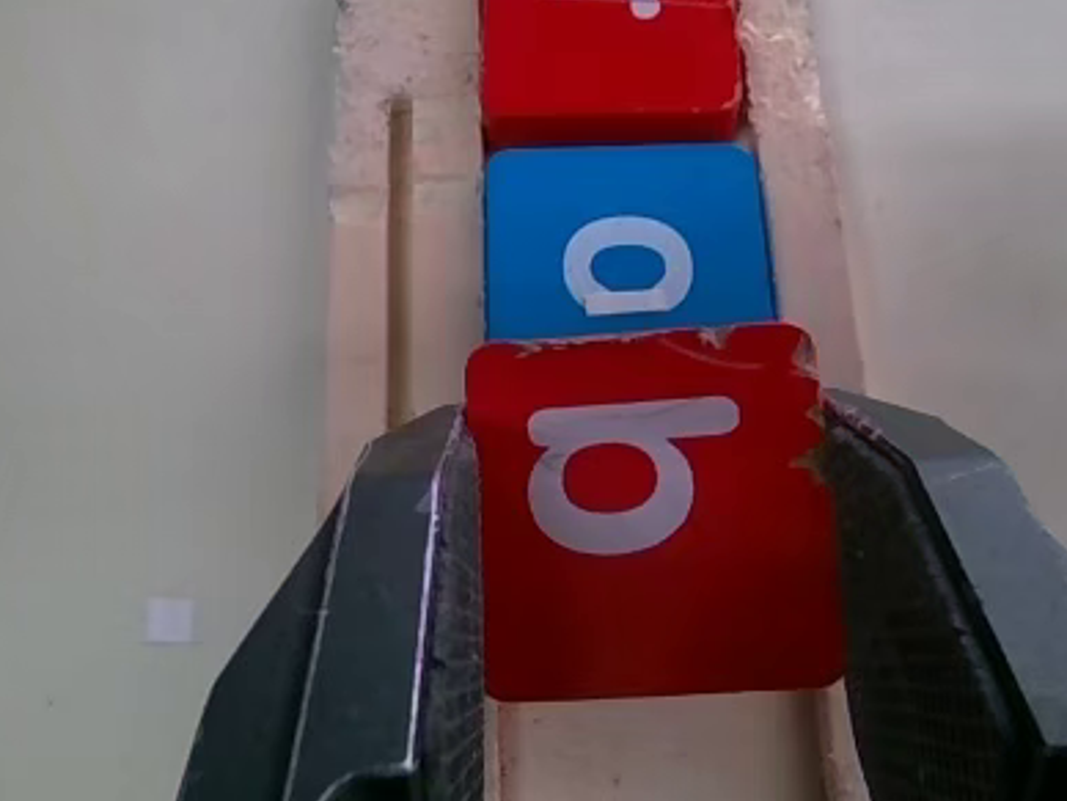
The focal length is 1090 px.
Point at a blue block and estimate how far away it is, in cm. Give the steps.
Position in the image: (606, 238)
Endpoints: (485, 246), (765, 231)
Span in the image = √((765 − 485)² + (246 − 231)²) = 280 px
Physical span ≈ 3.1 cm
Depth = focal length × physical span / span in the image = 1090 × 3.1 / 280 = 12.1 cm
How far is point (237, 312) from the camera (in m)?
0.127
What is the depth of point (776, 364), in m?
0.096
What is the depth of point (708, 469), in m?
0.095
